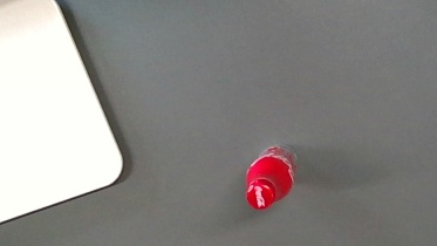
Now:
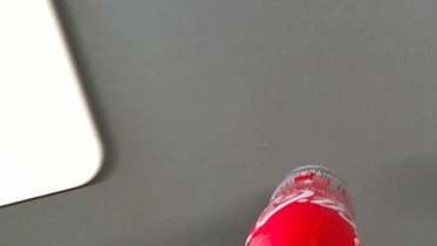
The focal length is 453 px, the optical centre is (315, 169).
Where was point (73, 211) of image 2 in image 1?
[103, 205]
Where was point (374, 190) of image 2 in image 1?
[313, 172]
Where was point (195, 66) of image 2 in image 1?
[182, 96]
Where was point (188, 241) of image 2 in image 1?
[186, 220]
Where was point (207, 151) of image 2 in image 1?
[195, 154]
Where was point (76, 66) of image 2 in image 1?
[101, 103]
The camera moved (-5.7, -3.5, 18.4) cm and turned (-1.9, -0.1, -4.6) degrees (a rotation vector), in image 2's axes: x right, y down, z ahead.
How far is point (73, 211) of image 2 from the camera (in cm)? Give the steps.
Match in image 1: (103, 205)
Lens distortion: small
Corrected for the turn = (103, 205) rotated by (1.9, 0.1, 4.6) degrees = (103, 173)
Shift in y = 173 - 211 = -38 px
Pixels from centre = 173 - 169 = 4 px
Depth = (focal length × move down - pixels from centre × move ahead) / shift = (453 × (-3.5) - 4 × 18.4) / (-38) = (-1585.5 - 73.6) / (-38) = -1659.1 / (-38) = 43.7 cm
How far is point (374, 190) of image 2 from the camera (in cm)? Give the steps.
Match in image 1: (313, 172)
Lens distortion: small
Corrected for the turn = (313, 172) rotated by (1.9, 0.1, 4.6) degrees = (314, 157)
Shift in x = 314 - 374 = -60 px
Pixels from centre = 314 - 315 = -1 px
Depth = (focal length × move right - pixels from centre × move ahead) / shift = (453 × (-5.7) - (-1) × 18.4) / (-60) = (-2582.1 - (-18.4)) / (-60) = -2563.7 / (-60) = 42.7 cm
